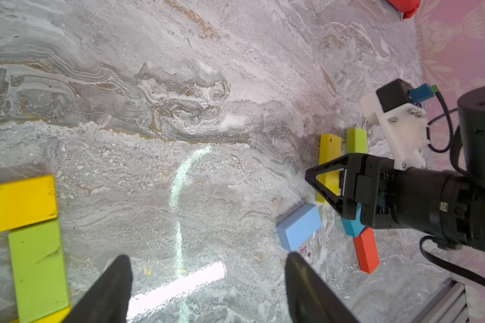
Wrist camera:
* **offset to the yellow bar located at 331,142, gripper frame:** Right by 6.7 in, down by 3.2 in, forward by 9.1 in.
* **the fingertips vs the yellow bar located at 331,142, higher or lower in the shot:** Lower.
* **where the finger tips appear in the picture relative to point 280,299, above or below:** Above.
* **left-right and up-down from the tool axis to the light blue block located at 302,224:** Right by 4.5 in, down by 5.8 in.
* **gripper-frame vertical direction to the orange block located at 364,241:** Down.
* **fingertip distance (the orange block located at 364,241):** 14.4 in.
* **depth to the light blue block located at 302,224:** 11.8 in.
